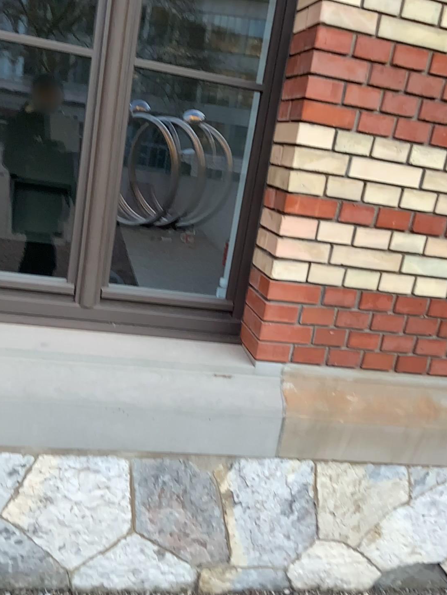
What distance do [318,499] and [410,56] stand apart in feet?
4.92

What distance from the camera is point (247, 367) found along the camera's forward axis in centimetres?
221

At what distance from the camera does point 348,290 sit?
2202mm

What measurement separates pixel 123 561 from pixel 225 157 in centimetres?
156

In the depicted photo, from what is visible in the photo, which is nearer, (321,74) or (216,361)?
(321,74)

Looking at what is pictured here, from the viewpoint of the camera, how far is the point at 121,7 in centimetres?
205

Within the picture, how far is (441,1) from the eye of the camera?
201 centimetres

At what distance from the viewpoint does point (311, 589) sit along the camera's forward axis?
7.71ft

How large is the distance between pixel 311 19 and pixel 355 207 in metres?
0.60

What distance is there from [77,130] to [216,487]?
1268 mm

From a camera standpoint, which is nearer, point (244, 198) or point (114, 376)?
point (114, 376)

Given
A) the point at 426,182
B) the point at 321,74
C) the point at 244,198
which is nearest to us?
the point at 321,74

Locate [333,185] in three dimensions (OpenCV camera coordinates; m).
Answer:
(0.35, -0.36, 2.10)

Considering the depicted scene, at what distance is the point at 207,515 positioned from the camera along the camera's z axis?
2.21 metres

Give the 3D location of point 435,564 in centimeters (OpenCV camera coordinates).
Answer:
(81, 103, 250)

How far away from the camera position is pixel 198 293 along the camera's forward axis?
2411mm

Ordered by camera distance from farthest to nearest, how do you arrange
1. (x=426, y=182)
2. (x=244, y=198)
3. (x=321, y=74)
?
(x=244, y=198) > (x=426, y=182) > (x=321, y=74)

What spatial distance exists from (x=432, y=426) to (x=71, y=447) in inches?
49.1

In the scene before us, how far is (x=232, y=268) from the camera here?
2389mm

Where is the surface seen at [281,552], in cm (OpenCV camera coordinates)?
(20, 90, 231)

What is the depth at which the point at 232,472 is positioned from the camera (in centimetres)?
218

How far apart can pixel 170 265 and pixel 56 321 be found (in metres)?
0.49

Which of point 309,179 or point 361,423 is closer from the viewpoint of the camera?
point 309,179
